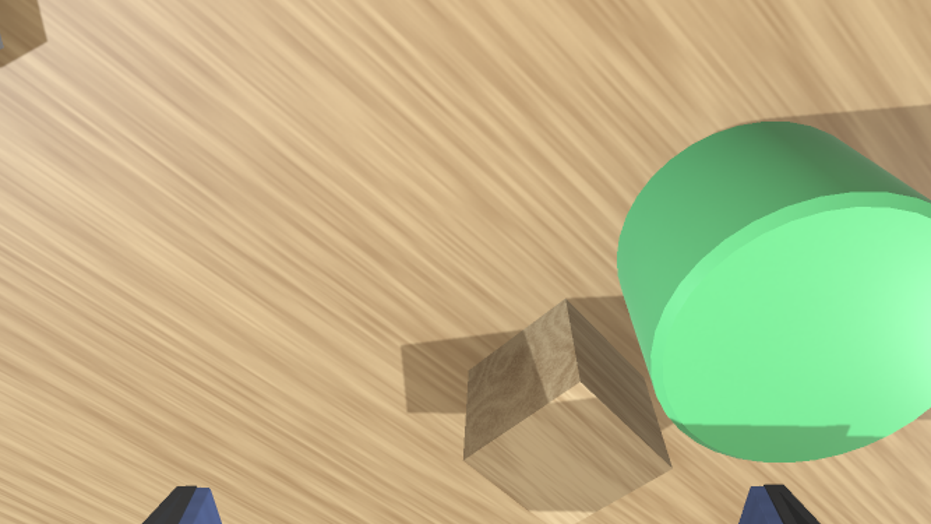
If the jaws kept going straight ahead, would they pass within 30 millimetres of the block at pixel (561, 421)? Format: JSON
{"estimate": true}
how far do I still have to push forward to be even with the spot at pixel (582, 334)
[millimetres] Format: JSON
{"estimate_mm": 26}
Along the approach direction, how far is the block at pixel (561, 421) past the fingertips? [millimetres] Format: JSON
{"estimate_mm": 9}
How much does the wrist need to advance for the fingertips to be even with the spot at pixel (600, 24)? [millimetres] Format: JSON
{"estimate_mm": 33}
